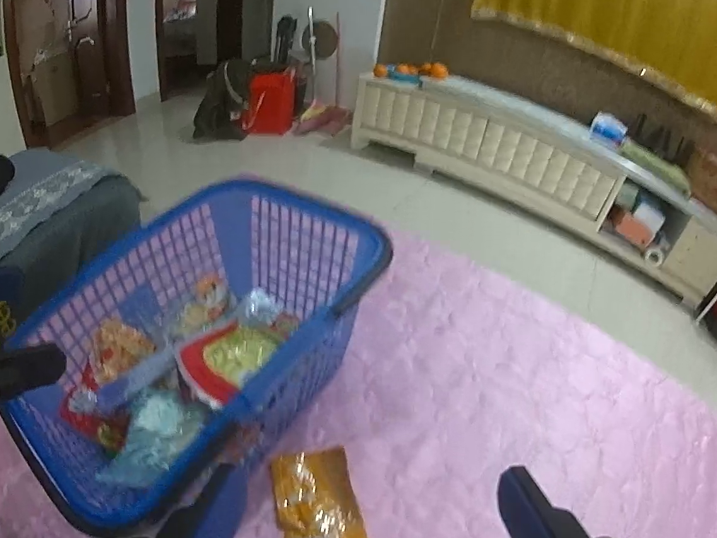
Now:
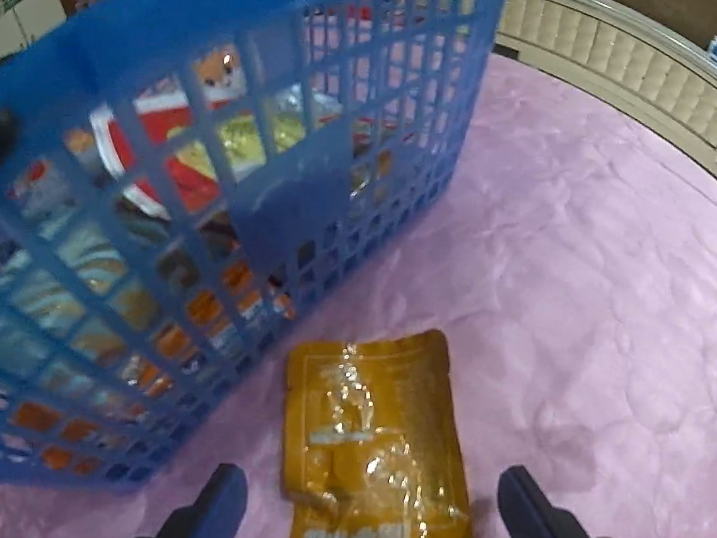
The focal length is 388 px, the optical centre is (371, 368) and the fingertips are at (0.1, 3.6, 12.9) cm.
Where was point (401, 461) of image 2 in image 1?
[330, 507]
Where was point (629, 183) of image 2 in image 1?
[461, 330]
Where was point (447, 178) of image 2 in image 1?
[341, 355]
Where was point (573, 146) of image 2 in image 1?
[424, 309]
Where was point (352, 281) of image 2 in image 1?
[296, 422]
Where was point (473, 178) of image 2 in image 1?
[357, 349]
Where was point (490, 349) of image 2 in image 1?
[369, 454]
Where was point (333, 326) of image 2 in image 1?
[289, 446]
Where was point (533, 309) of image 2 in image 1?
[390, 429]
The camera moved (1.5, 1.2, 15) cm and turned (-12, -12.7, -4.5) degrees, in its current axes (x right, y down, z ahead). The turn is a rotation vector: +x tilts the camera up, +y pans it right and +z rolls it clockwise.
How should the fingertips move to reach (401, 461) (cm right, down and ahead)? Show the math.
Match in image 1: (330, 507)
Lens distortion: too large to triangulate
Estimated depth ≈ 11.4 cm
Right of the camera = (x - centre x) × depth / focal length = (401 - 371) × 11.4 / 388 = 0.9 cm
Down from the camera = (y - centre y) × depth / focal length = (461 - 368) × 11.4 / 388 = 2.7 cm
Offset = (right, down, depth) - fingertips = (0.9, 2.7, 11.4) - (0.1, 3.6, 12.9) = (0.8, -0.9, -1.5) cm
Between the fingers? maybe
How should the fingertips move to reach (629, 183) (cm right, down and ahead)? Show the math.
Match in image 1: (461, 330)
Lens distortion: too large to triangulate
Estimated depth ≈ 17.4 cm
Right of the camera ≈ 15.5 cm
Down from the camera ≈ -11.0 cm
Offset = (right, down, depth) - fingertips = (15.5, -11.0, 17.4) - (0.1, 3.6, 12.9) = (15.4, -14.6, 4.5) cm
Between the fingers? no
